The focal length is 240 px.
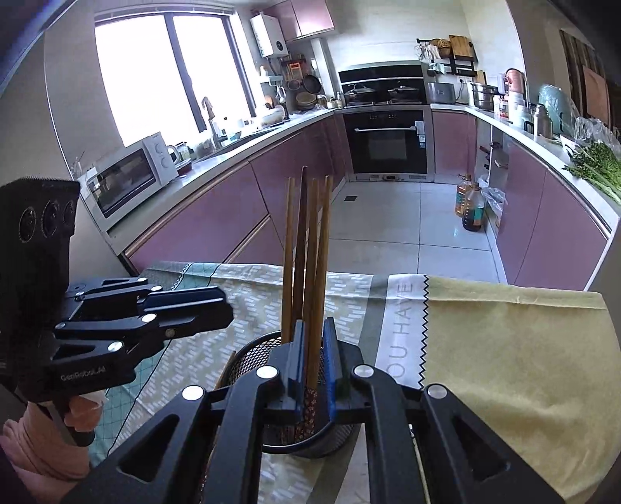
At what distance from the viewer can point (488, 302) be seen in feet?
0.73

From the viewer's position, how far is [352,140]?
205.5 cm

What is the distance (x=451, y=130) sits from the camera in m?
1.58

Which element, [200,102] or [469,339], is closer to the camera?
[469,339]

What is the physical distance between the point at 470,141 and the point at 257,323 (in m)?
2.23

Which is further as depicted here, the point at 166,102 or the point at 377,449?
the point at 166,102

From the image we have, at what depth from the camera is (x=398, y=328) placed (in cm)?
25.0

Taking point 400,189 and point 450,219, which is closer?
point 450,219

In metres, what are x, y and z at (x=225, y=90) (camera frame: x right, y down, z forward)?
(-0.774, -1.584, 1.583)

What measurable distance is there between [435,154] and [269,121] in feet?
5.01

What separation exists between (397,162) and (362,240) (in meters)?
1.06

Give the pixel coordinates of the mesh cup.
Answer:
(252,355)

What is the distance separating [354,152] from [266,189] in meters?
1.36

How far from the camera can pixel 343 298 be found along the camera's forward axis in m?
0.30

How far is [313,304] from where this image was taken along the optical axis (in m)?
0.15

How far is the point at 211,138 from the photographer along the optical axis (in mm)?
1319

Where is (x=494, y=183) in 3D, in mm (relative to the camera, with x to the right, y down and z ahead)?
(1201, -560, 1158)

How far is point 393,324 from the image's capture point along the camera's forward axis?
25.6 cm

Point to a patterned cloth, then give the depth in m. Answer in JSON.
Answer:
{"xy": [505, 349], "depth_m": 0.182}
